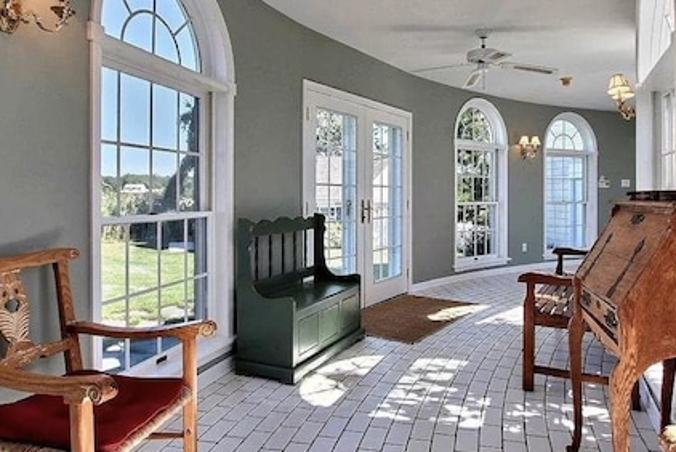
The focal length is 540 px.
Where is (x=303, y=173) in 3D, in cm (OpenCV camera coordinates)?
(-29, -46, 463)

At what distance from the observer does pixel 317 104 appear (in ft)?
15.7

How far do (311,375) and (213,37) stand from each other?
7.46 ft

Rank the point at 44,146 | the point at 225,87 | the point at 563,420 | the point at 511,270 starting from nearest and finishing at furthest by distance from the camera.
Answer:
the point at 44,146, the point at 563,420, the point at 225,87, the point at 511,270

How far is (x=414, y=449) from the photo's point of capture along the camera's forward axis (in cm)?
257

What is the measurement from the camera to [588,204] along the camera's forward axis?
8.63 metres

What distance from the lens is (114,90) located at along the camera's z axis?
2.71 m

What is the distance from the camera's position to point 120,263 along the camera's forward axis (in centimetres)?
282

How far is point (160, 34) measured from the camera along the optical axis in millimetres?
3023

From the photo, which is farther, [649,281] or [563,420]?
[563,420]

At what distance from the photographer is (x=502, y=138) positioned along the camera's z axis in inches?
306

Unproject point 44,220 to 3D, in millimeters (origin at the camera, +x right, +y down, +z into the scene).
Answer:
(-1153, -28, 2201)

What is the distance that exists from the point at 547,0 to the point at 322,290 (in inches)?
107

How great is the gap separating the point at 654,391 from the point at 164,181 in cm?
293

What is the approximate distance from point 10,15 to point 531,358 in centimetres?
308

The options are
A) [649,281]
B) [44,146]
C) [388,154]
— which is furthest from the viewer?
[388,154]

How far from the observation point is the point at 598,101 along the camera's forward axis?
7.97 m

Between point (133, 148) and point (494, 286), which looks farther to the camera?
point (494, 286)

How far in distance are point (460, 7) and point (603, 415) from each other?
2951mm

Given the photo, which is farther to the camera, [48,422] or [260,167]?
[260,167]

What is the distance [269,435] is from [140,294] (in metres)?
1.01

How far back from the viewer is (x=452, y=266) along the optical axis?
719 cm

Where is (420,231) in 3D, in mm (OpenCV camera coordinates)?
(1033, 61, 6603)
